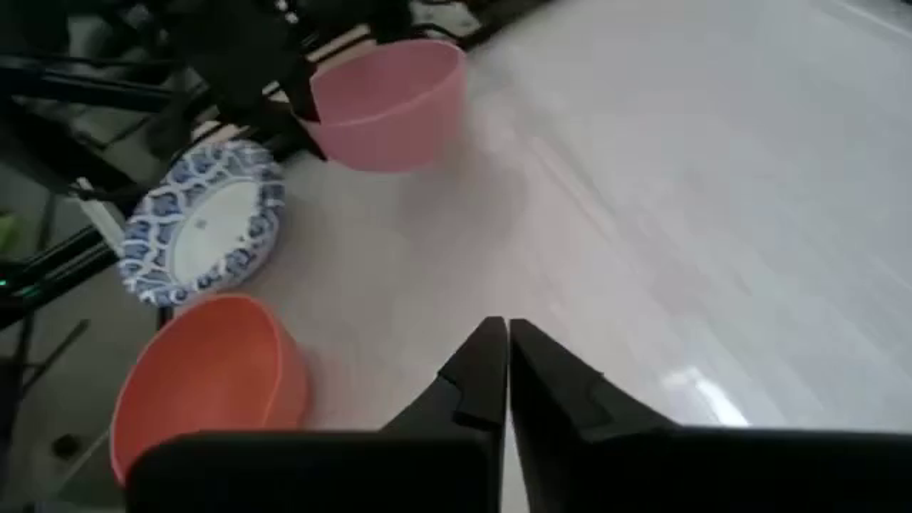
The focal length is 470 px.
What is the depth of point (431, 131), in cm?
34.2
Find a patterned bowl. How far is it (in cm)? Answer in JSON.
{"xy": [204, 225], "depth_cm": 49.8}
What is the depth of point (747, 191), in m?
0.352
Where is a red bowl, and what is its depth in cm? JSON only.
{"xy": [214, 378], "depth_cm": 39.5}
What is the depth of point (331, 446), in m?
0.036
